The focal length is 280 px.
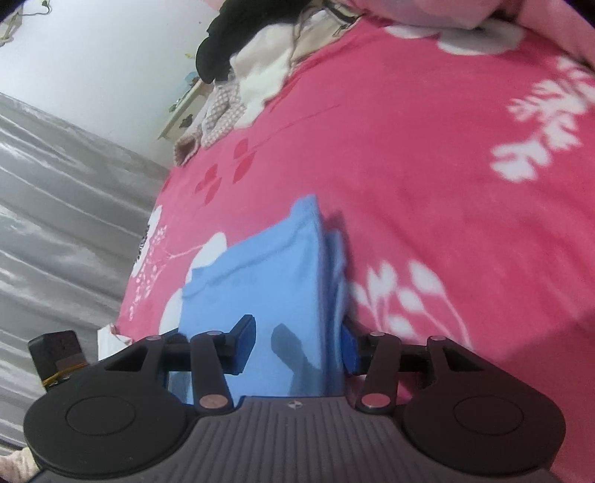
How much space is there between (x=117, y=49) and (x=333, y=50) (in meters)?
1.592

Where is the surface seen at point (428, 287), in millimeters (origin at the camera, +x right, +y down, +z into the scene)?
(64, 15, 123)

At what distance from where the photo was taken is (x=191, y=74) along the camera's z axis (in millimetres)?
1150

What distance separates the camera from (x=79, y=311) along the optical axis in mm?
1137

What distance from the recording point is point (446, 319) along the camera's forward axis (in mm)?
111

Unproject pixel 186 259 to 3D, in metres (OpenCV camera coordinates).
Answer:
(-0.163, 0.004, 0.391)

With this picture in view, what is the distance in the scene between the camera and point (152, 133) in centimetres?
143.2

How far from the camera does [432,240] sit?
0.131 metres

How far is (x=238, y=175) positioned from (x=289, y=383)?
0.305m

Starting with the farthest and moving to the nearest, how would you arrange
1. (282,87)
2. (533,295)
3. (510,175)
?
(282,87) > (510,175) > (533,295)

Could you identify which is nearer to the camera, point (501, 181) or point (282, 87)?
point (501, 181)

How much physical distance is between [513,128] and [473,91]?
0.049 m

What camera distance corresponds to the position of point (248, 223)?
0.288m

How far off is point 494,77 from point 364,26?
0.258 meters

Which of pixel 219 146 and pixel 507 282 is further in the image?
pixel 219 146

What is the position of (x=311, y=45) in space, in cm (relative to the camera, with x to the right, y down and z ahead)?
(2.6, -35.0, 36.4)

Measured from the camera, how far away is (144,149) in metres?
1.440

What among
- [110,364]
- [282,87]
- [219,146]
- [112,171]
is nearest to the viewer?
[110,364]

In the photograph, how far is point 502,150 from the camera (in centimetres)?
11.3

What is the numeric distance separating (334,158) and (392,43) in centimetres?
17.0

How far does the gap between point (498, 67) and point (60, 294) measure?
5.596 ft

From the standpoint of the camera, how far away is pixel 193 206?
46.4 centimetres

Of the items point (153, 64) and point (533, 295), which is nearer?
point (533, 295)
